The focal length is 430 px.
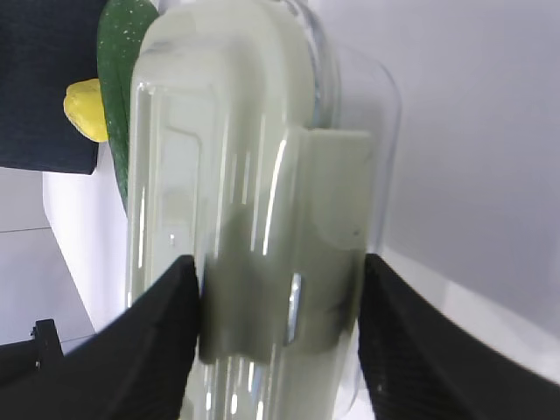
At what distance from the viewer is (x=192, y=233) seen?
0.124m

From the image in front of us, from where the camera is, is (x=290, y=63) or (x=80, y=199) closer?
(x=290, y=63)

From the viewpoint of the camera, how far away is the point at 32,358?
626 mm

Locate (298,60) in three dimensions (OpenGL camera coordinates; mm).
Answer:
(4, 30, -96)

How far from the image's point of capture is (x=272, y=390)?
0.104 meters

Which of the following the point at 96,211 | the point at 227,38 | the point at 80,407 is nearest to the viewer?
the point at 80,407

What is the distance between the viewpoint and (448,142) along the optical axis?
12.1 cm

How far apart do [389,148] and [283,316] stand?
0.067 m

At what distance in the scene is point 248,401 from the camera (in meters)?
0.107

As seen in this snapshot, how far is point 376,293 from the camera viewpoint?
0.102 meters

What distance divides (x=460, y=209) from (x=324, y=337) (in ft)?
0.170

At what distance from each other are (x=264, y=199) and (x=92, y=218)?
404 mm

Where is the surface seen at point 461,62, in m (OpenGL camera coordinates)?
(0.048, 0.035, -0.116)

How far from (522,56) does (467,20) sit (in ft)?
0.061

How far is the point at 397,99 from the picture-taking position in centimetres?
13.4

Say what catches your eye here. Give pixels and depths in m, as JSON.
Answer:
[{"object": "cucumber", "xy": [117, 105], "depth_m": 0.267}]

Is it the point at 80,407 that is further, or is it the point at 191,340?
the point at 191,340

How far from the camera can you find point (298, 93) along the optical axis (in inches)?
3.70
